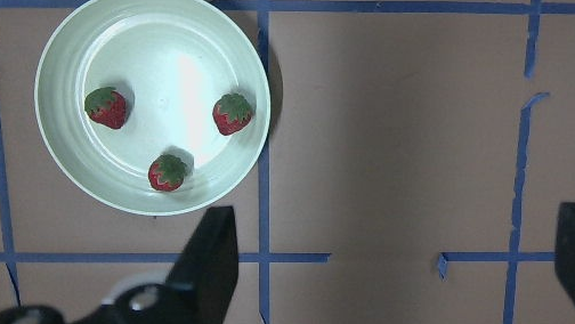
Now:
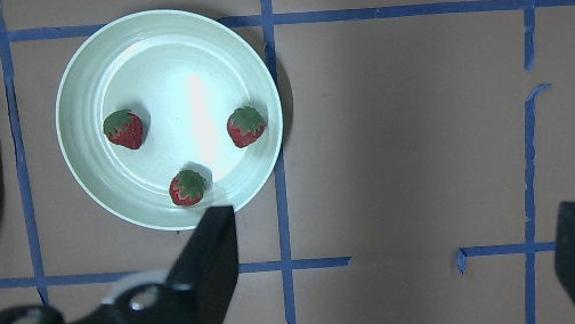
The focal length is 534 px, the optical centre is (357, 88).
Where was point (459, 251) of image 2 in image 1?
[440, 255]
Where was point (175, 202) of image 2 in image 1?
[153, 186]
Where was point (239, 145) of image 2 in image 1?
[223, 132]
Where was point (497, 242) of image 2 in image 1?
[481, 249]
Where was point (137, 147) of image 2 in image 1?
[118, 127]
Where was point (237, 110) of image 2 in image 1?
[225, 96]
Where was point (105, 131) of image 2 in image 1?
[86, 108]
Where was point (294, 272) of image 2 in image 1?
[272, 265]
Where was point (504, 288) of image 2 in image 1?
[484, 295]
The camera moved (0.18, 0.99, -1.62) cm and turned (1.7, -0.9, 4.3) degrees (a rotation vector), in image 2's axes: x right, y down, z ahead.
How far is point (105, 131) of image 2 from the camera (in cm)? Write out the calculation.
In image 1: (86, 108)
Lens distortion: small
Corrected for the turn = (86, 108) rotated by (-1.7, 0.9, -4.3) degrees = (99, 144)
Parallax in y = 144 - 131 = 13 px
Pixels from centre = 144 - 88 = 56 px
Depth = (focal length × move down - pixels from centre × move ahead) / parallax = (534 × 0.99 - 56 × (-1.62)) / 13 = (528.66 - (-90.72)) / 13 = 619.38 / 13 = 47.6 cm
